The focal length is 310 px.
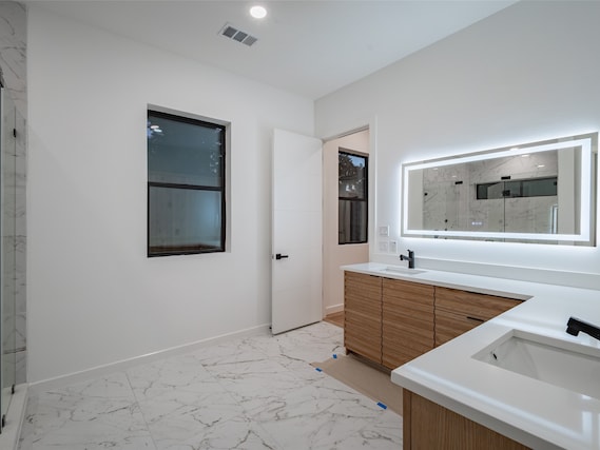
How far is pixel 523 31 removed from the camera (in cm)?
234

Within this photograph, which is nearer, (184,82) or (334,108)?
(184,82)

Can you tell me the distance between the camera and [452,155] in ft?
9.01

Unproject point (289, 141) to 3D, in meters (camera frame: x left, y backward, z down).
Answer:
(0.13, -3.66, -0.99)

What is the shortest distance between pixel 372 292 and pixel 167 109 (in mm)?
2597

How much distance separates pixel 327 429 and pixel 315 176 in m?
2.79

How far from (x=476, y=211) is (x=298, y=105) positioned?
8.05 ft

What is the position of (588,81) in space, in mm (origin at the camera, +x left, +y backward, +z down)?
(-1869, -2088, -931)

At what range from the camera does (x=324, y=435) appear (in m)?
1.91

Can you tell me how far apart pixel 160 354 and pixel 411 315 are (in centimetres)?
228

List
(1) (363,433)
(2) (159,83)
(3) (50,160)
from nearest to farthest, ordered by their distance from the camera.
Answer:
(1) (363,433) → (3) (50,160) → (2) (159,83)

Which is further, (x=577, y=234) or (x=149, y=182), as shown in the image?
(x=149, y=182)

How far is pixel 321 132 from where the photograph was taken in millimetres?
4049

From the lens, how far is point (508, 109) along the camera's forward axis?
2.43m

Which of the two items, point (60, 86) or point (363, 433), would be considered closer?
point (363, 433)

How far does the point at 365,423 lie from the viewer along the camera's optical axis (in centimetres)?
204

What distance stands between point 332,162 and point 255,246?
1.68 m

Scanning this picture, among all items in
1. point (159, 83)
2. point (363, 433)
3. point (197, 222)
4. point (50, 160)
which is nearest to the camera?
point (363, 433)

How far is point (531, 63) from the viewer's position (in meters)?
2.31

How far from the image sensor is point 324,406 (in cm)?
221

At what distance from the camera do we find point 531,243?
2.30 m

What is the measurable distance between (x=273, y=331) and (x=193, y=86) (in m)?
2.77

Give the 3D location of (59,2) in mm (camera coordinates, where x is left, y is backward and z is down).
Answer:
(1807, -2222, -1670)
